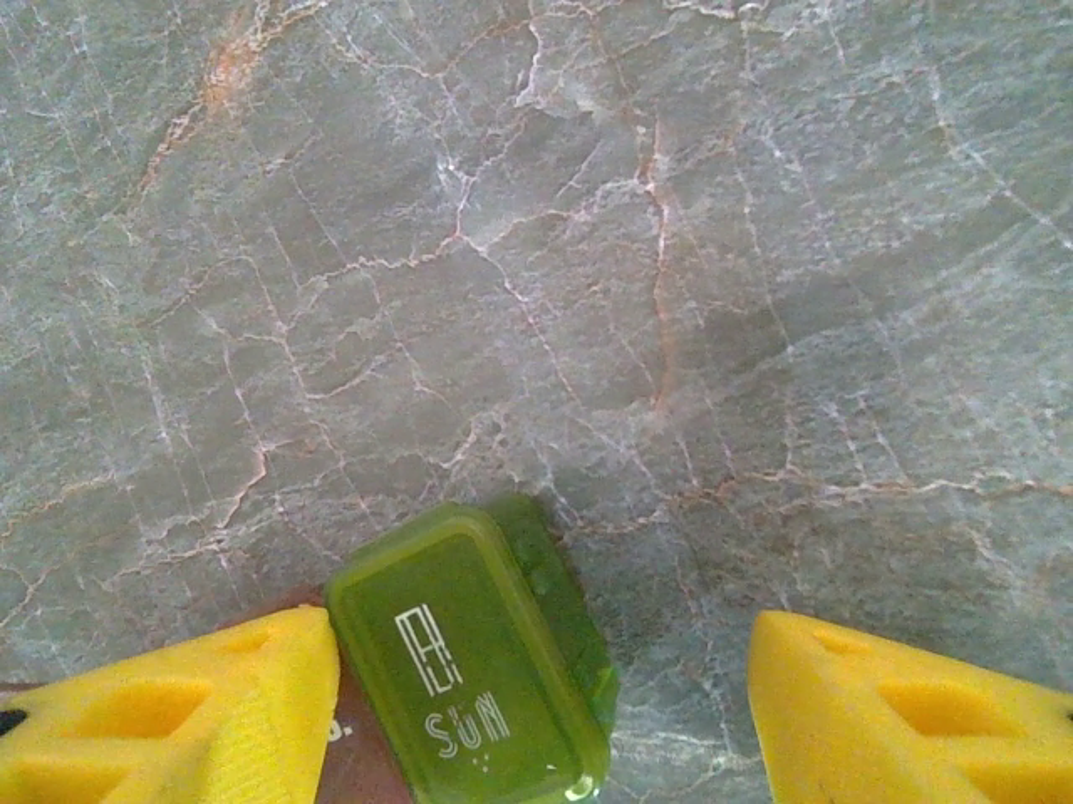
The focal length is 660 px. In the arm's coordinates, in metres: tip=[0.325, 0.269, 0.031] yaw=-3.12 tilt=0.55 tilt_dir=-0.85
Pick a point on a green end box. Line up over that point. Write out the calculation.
Green end box: at (475, 649)
Going straight down, the gripper lands at: (545, 642)
Gap right in the image ~ -0.006 m
Gap up in the image ~ 0.002 m
Image right, in the arm's axes = (cos(yaw), sin(yaw)) = (cos(-3.12), sin(-3.12)) = (-1.000, -0.022)
Image up, in the arm's axes = (-sin(yaw), cos(yaw)) = (0.022, -1.000)
Move = gap right * image right + gap up * image up = -0.006 * (-1.000, -0.022) + 0.002 * (0.022, -1.000) = (0.006, -0.002) m
New position = tip + move = (0.325, 0.269) + (0.006, -0.002) = (0.331, 0.267) m
Length of the move = sqrt(0.006**2 + (-0.002)**2) = 0.006 m
Already lined up (within 0.02 m)? 0.006 < 0.02, so yes
